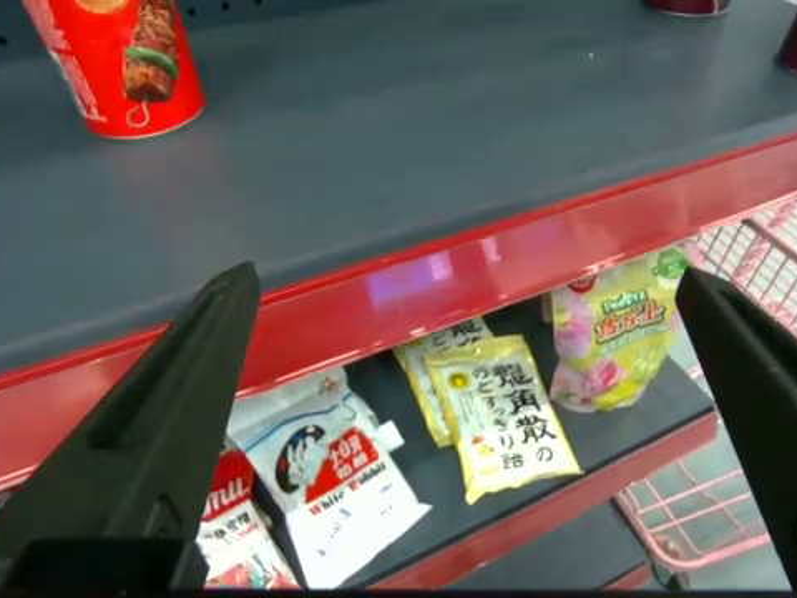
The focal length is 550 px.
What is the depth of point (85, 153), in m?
0.299
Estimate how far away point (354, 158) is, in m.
0.285
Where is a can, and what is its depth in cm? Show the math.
Location: (117, 42)
Endpoints: (63, 76), (185, 38)
Apparent size = sqrt((185 - 63)**2 + (76 - 38)**2) = 128 px
Physical size ~ 6.4 cm
Depth = focal length * physical size / apparent size = 550 * 6.4 / 128 = 27.5 cm
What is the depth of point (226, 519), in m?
0.527
